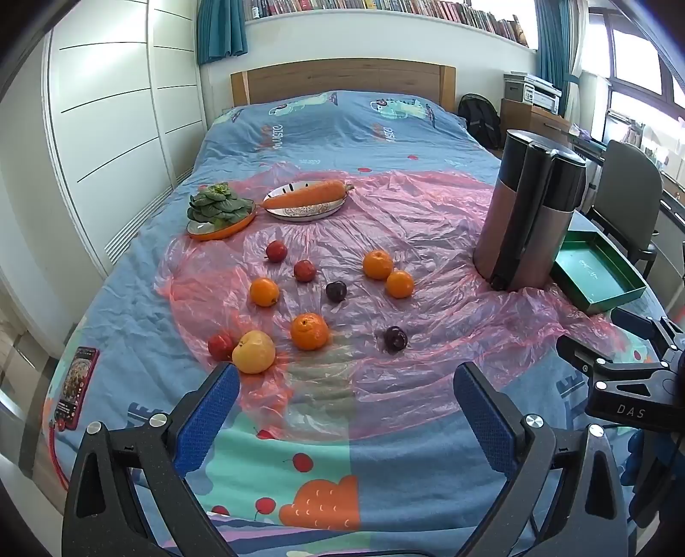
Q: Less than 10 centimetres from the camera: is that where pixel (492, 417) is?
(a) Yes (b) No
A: (a)
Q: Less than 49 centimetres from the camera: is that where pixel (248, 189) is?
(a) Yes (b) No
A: (b)
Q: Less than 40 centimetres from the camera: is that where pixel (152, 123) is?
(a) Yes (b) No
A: (b)
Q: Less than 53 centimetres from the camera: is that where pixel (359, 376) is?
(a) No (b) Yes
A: (b)
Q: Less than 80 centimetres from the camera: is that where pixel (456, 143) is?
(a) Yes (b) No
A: (b)
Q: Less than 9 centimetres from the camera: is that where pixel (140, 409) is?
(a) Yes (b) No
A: (b)
